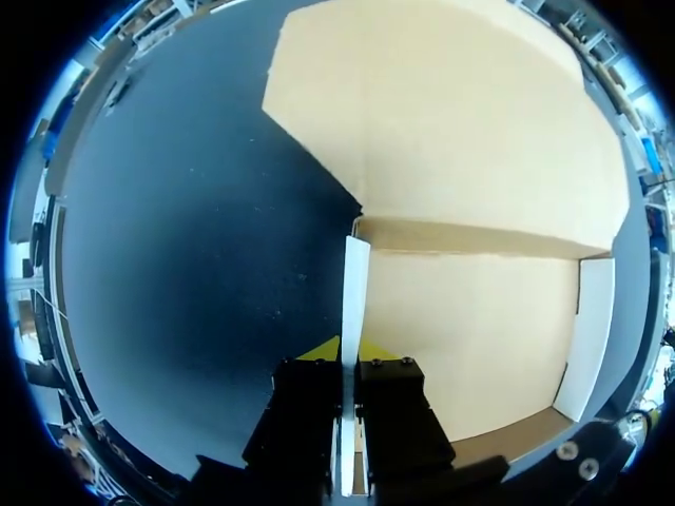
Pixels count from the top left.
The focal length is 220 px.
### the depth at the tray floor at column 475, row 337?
Somewhere near 111 millimeters.

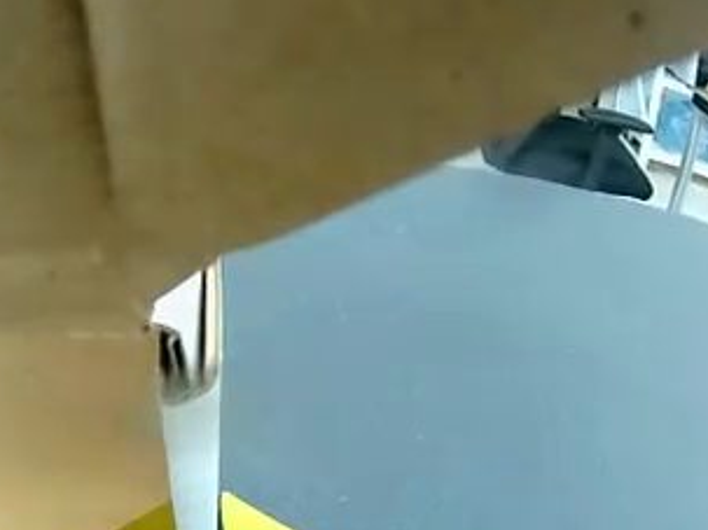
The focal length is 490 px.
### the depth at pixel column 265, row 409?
Somewhere near 249 millimeters.

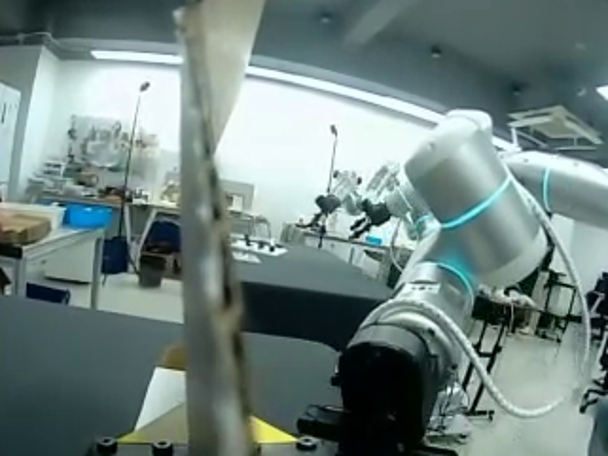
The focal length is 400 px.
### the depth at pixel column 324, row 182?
Somewhere near 5025 millimeters.

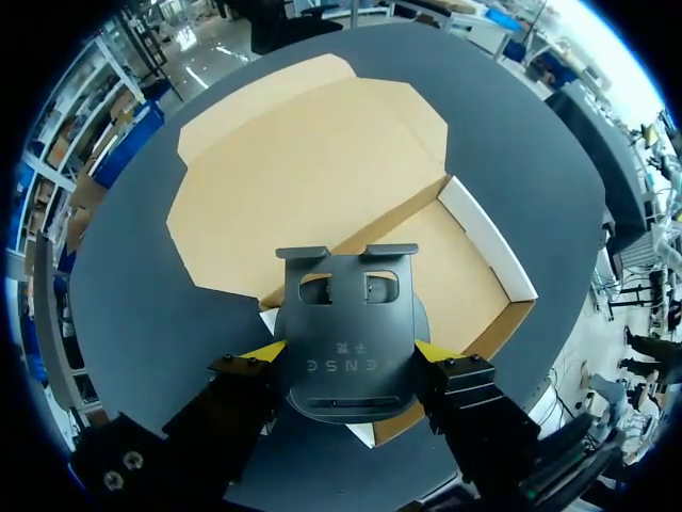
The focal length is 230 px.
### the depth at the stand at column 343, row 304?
Somewhere near 104 millimeters.

